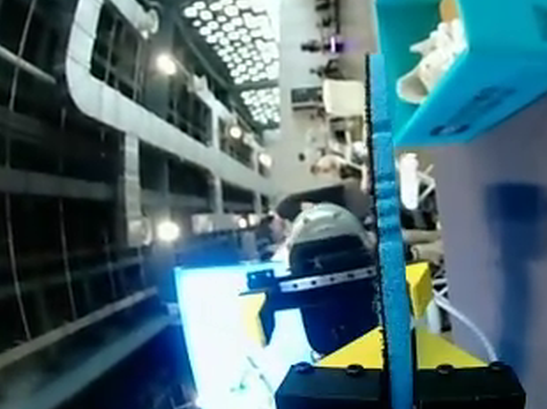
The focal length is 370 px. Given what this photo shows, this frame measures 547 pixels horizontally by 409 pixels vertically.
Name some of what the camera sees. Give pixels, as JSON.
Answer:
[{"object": "insole", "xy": [387, 237]}]

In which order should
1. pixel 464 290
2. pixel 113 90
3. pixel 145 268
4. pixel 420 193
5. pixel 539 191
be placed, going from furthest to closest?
pixel 145 268, pixel 113 90, pixel 420 193, pixel 464 290, pixel 539 191

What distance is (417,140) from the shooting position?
1.836 ft

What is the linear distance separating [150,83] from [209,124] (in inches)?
71.36

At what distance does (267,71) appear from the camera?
8.167 meters

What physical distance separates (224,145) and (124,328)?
4.567m

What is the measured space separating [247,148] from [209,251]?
2.441m

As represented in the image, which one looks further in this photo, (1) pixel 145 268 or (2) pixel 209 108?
(2) pixel 209 108

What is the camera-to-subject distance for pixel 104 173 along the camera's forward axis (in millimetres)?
6131

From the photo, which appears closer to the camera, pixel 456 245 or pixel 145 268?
pixel 456 245

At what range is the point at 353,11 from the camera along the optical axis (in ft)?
20.146

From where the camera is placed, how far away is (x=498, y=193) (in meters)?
0.490

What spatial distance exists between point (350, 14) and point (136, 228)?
570.3 centimetres

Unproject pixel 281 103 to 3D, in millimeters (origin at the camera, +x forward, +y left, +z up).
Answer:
(7898, -105, 2174)

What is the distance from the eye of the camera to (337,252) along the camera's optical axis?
307 millimetres

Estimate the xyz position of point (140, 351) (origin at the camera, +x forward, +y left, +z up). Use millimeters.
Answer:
(6310, 2684, -2647)

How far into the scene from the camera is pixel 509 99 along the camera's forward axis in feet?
1.160

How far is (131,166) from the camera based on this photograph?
668.2cm
